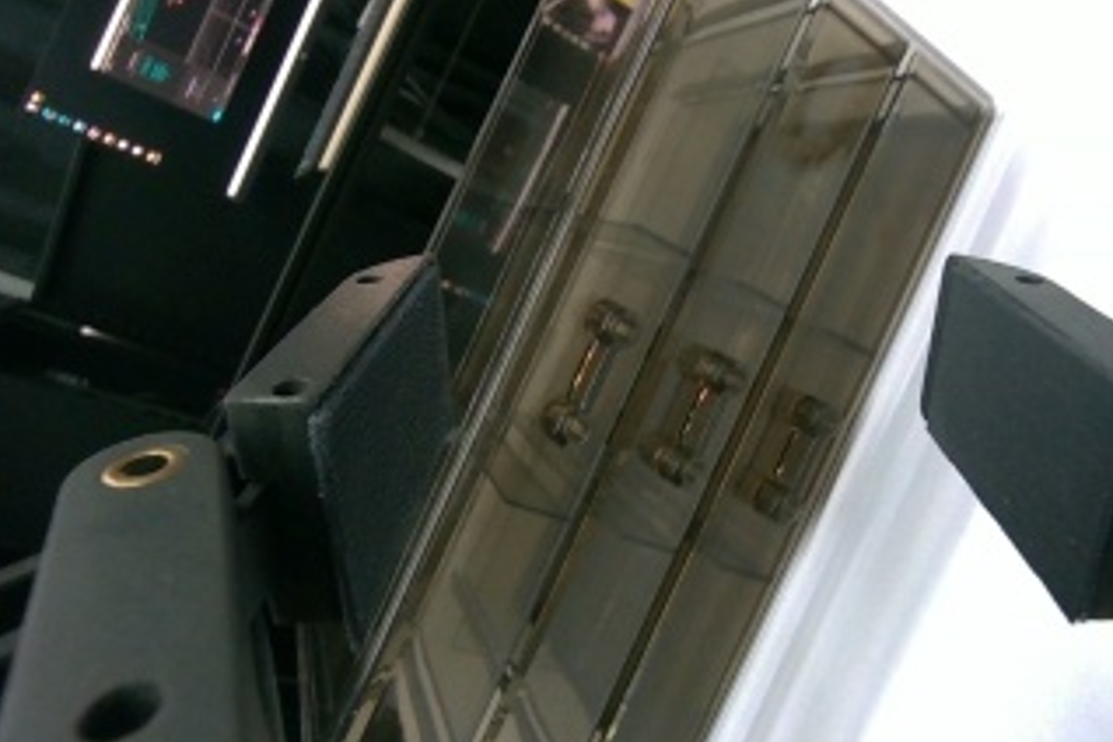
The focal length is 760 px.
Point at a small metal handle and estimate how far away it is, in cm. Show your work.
Pixel: (712, 372)
Edges: (663, 474), (721, 354)
Apparent size = √((721 − 663)² + (474 − 354)²) = 133 px
Actual size ≈ 3.4 cm
Depth = focal length × actual size ÷ apparent size = 760 × 3.4 ÷ 133 = 19.4 cm
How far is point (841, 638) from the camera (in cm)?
19.6
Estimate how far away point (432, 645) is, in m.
0.180
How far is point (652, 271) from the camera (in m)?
0.185
